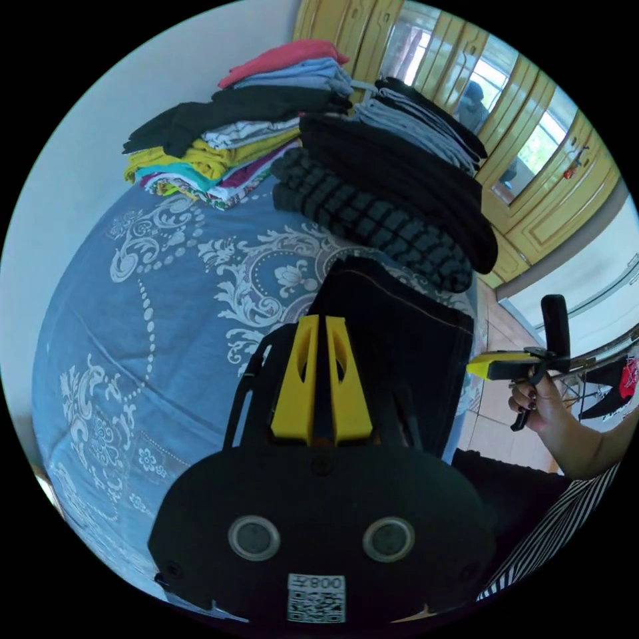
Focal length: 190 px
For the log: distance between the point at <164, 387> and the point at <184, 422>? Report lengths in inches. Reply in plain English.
A string stretched from the point at <164, 387> to the point at <184, 422> would measure 2.5 inches.
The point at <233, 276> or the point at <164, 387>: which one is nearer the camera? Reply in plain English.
In the depth comparison of the point at <233, 276> and the point at <164, 387>, the closer one is the point at <164, 387>.
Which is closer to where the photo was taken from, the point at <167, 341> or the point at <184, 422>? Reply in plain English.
Of the point at <167, 341> and the point at <184, 422>, the lower depth value goes to the point at <184, 422>.
